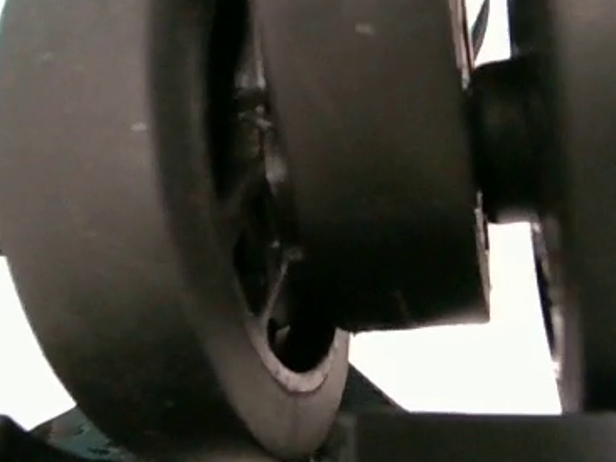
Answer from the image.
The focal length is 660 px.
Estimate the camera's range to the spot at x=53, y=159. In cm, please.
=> 5.2 cm
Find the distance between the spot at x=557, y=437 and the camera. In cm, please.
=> 3.4 cm
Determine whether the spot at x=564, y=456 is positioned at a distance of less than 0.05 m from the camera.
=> yes
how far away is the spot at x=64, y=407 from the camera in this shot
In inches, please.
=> 8.9 in
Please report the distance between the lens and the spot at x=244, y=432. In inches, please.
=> 2.3 in
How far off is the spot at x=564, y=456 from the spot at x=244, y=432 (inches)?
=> 1.3 in
